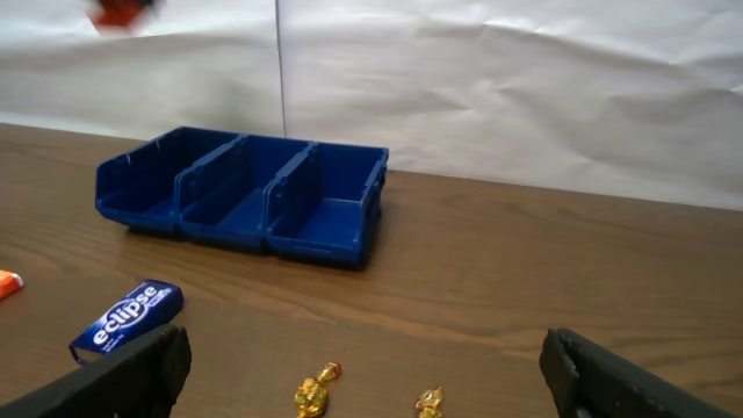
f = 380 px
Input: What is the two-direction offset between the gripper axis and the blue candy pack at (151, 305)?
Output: The sideways and vertical offset from the gripper's axis to the blue candy pack at (151, 305) is 0.177 m left and 0.134 m down.
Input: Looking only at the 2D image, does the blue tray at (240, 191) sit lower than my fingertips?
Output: No.
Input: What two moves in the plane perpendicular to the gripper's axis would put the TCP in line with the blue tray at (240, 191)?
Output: In the tool frame, pointing the fingers straight at the blue tray at (240, 191) calls for a shift of 0.171 m left and 0.132 m down.
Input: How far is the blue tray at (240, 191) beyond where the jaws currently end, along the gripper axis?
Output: Along where the gripper points, the separation between its tips and the blue tray at (240, 191) is 0.365 m.
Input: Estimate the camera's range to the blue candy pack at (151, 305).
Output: The blue candy pack at (151, 305) lies at roughly 0.301 m from the camera.
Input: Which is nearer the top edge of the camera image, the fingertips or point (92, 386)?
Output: The fingertips are nearer the top of the camera image than point (92, 386).
